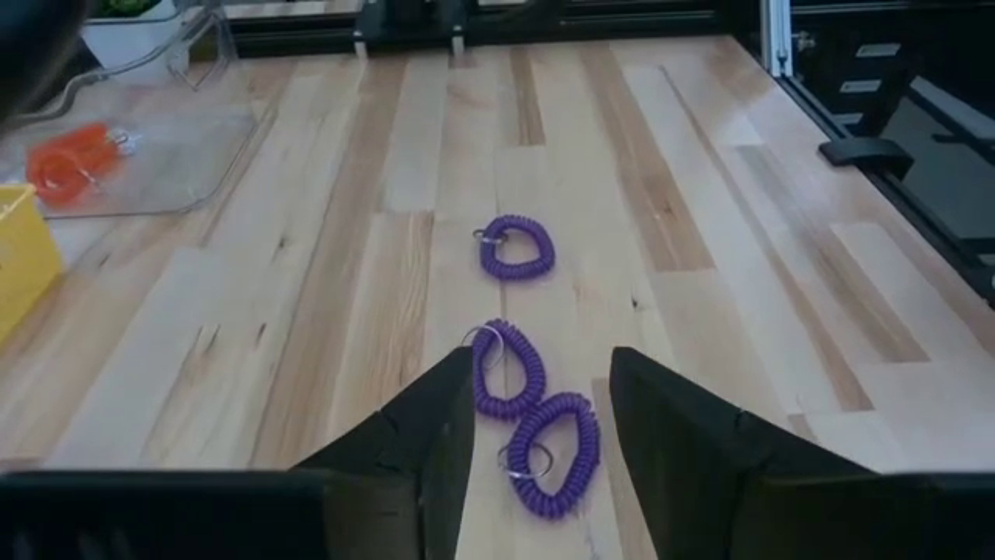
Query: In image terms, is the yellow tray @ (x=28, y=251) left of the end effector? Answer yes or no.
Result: Yes
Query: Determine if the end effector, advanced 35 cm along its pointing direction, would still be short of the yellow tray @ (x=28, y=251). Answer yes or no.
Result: No
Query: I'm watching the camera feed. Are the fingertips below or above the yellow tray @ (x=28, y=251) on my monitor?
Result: Below
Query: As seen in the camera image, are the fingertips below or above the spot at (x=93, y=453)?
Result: Above
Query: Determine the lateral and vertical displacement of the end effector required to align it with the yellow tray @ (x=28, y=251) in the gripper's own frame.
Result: Left: 29.1 cm and down: 2.6 cm
